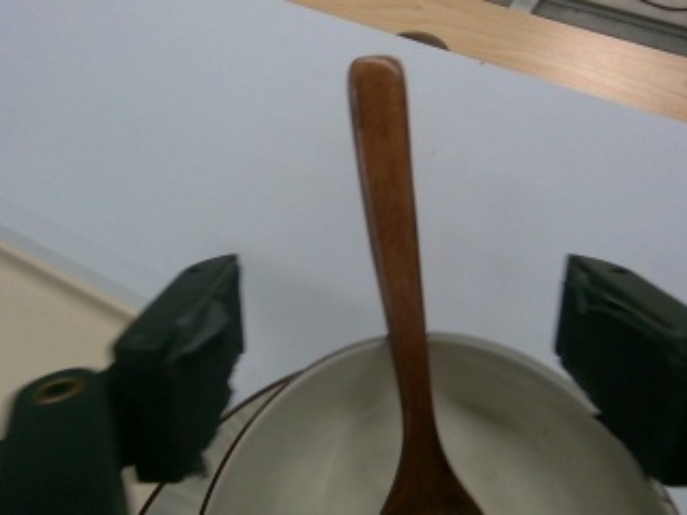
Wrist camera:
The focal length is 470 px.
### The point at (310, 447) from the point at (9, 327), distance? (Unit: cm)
15.7 cm

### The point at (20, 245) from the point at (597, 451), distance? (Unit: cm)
25.5 cm

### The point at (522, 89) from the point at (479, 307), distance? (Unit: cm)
15.0 cm

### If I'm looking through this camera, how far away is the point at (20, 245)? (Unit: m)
0.230 m

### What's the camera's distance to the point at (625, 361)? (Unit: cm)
7.6 cm

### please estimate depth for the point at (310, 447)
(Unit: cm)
13.9 cm

